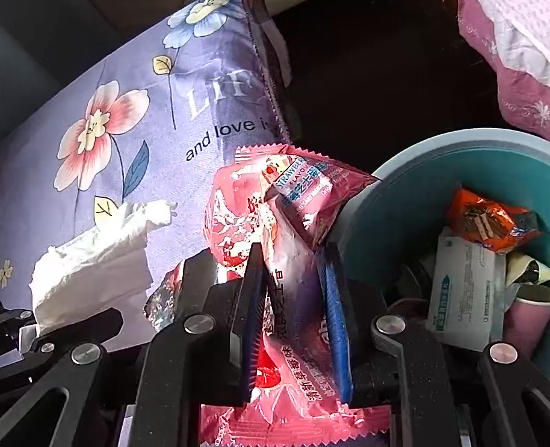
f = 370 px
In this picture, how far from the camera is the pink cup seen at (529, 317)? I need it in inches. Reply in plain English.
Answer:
The range from the camera to the pink cup seen at (529, 317) is 11.5 in.
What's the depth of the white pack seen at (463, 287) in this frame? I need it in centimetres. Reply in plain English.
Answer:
The white pack seen at (463, 287) has a depth from the camera of 30.8 cm.
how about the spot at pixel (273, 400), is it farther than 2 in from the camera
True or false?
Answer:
true
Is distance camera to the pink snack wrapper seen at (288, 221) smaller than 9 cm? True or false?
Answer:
false
